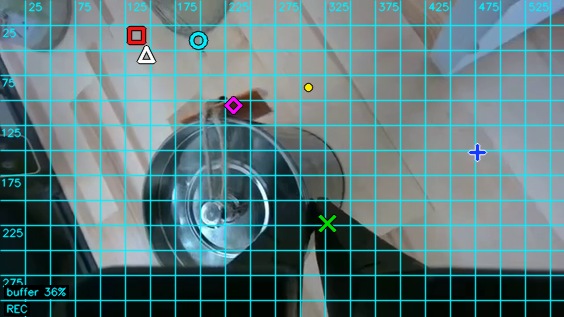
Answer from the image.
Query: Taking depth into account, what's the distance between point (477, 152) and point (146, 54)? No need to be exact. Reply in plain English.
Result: Point (477, 152) and point (146, 54) sit about 244 mm from each other.
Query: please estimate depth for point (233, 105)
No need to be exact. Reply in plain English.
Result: The camera sees point (233, 105) at a depth of 122 mm.
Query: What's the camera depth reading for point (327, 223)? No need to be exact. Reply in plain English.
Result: The distance between the lens and point (327, 223) is 81 mm.
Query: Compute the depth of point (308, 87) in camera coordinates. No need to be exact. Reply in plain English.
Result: Point (308, 87) appears at a camera distance of 189 mm.
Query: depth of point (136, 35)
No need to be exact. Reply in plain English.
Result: In camera coordinates, point (136, 35) has a depth of 234 mm.
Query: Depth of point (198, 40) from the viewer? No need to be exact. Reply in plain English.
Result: In camera coordinates, point (198, 40) has a depth of 215 mm.
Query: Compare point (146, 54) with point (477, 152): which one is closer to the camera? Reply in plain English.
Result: Checking point (146, 54) against point (477, 152), the one with less depth is point (477, 152).
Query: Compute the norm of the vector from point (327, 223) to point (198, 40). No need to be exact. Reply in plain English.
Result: The actual distance between point (327, 223) and point (198, 40) is close to 188 mm.
